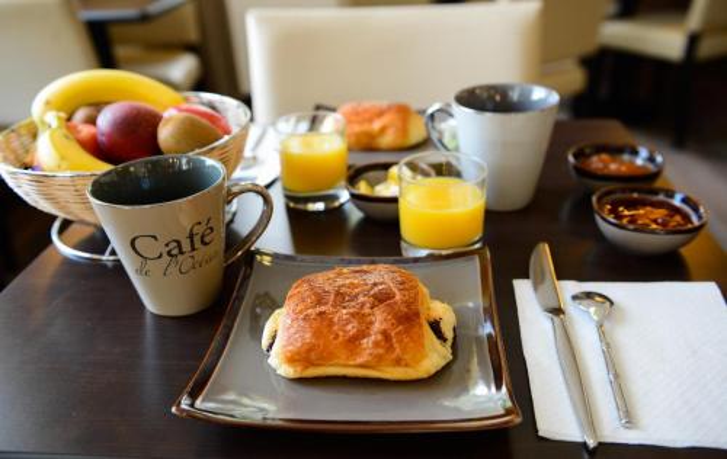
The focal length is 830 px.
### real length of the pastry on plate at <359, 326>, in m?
0.115 metres

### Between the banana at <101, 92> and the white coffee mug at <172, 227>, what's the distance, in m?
0.265 metres

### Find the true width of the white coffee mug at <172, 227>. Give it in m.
0.102 metres

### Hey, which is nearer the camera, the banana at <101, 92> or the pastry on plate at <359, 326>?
the pastry on plate

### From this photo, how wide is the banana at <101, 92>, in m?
0.030 metres

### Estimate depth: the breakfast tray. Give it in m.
0.478 metres

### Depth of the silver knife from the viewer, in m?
0.529 metres

